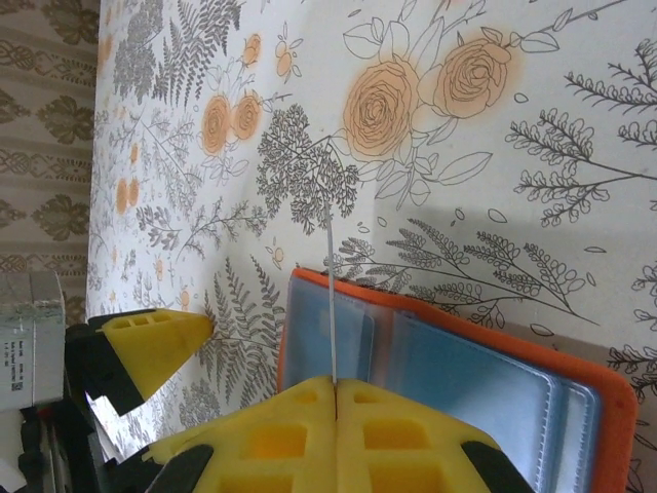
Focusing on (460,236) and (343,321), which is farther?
(343,321)

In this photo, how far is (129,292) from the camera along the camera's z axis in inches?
15.84

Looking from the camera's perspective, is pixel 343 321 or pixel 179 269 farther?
pixel 179 269

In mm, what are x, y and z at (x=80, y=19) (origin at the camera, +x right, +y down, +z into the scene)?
(-364, -330, 575)

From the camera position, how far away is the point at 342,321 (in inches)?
6.49

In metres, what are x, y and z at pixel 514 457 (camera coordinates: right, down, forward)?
(0.049, 0.057, 0.107)

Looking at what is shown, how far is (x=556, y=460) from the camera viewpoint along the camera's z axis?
99 millimetres

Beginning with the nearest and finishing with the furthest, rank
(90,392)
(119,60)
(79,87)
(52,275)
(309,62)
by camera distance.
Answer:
(52,275) → (309,62) → (90,392) → (119,60) → (79,87)

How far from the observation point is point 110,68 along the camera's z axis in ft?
1.560

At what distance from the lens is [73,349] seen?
222mm

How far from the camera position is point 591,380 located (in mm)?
95

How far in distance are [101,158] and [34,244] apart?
183 mm

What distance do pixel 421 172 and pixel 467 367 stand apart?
71 millimetres

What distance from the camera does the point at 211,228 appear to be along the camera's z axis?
27.2 cm

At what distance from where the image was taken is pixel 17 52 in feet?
1.749

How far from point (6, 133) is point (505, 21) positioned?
64.3 centimetres

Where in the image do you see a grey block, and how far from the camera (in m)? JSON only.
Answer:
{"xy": [26, 329], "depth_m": 0.141}

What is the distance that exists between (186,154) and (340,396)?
272 mm
